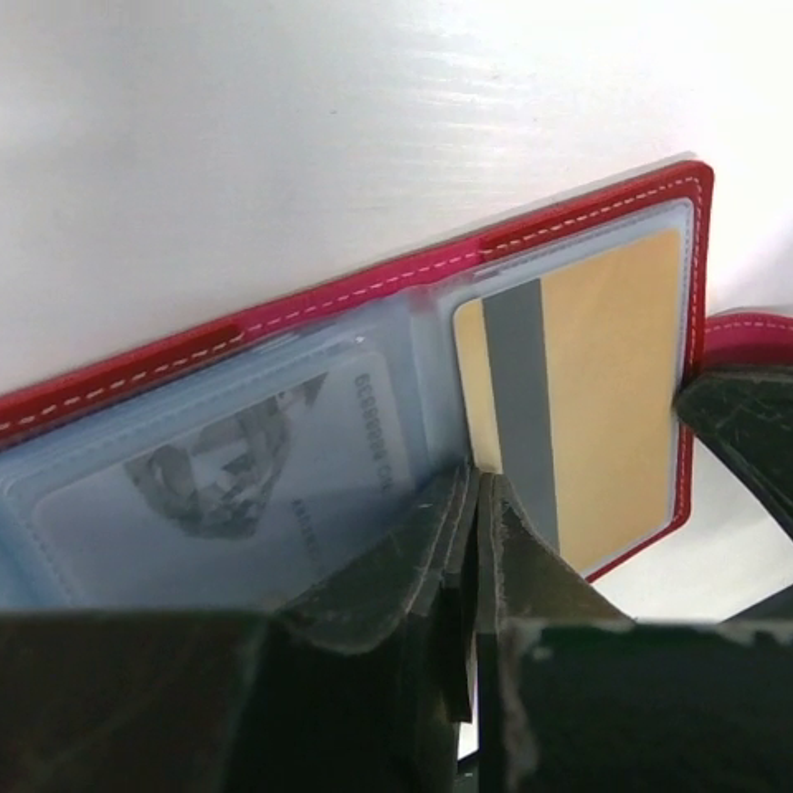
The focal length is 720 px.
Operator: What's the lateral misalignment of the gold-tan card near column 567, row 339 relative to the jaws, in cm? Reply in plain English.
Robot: Lining my fingers up with the gold-tan card takes a sideways move of 1.8 cm to the right.
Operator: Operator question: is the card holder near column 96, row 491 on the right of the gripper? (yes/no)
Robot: No
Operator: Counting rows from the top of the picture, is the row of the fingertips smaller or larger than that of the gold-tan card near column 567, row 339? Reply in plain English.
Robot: The row number is larger for the fingertips.
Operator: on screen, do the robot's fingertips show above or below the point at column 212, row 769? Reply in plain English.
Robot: In the photo, the robot's fingertips are above the point at column 212, row 769.
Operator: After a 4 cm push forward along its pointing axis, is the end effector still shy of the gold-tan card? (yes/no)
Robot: No
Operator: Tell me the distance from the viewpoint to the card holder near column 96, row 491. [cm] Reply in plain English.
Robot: The distance from the camera to the card holder near column 96, row 491 is 10.4 cm.
